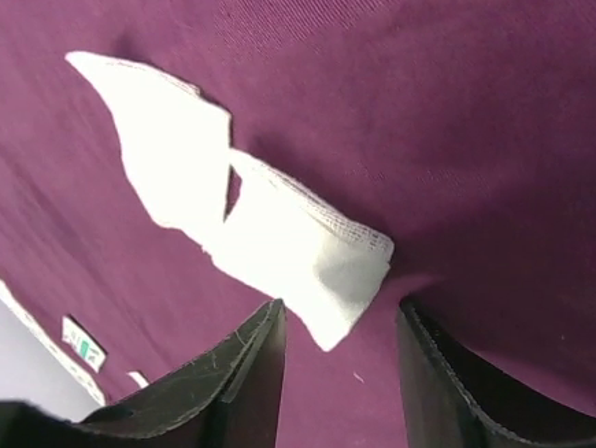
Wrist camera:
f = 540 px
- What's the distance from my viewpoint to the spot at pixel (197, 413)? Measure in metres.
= 0.074
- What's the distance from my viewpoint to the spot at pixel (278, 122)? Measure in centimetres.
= 13.1
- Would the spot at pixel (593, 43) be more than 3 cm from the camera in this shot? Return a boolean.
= true
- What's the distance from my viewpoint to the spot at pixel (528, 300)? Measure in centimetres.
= 11.2
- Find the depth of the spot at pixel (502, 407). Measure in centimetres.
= 7.3
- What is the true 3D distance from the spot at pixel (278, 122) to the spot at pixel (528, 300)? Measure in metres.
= 0.070
